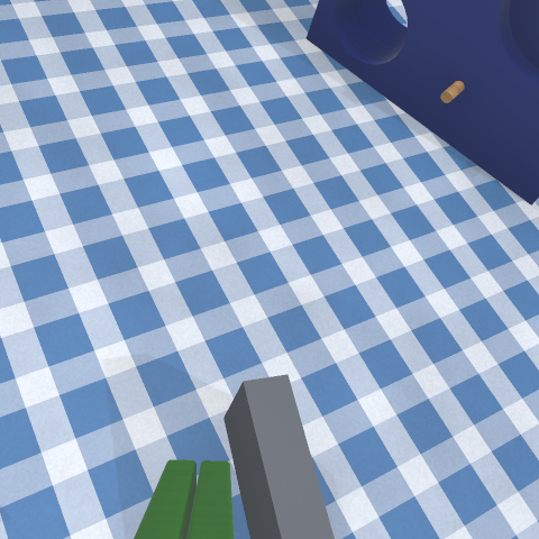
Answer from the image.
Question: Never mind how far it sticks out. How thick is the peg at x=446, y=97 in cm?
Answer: 0.4 centimetres.

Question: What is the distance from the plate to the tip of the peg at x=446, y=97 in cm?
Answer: 1.0 centimetres.

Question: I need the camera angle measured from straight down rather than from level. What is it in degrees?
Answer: 36°.

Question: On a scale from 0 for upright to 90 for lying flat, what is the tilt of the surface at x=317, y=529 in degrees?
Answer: 90°.

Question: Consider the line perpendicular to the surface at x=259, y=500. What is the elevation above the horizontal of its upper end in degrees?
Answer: 0°.

